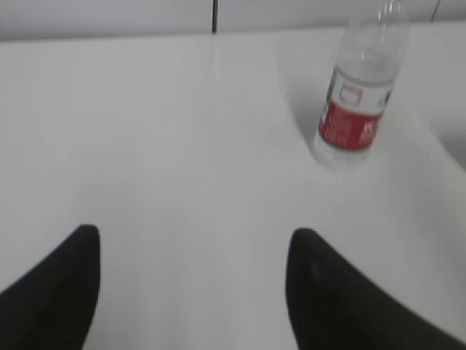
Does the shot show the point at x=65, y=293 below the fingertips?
Yes.
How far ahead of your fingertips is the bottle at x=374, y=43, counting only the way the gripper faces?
Approx. 30.5 centimeters.
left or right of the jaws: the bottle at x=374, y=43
Right for the bottle at x=374, y=43.
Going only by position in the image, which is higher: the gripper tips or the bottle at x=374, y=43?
The bottle at x=374, y=43 is higher in the image.
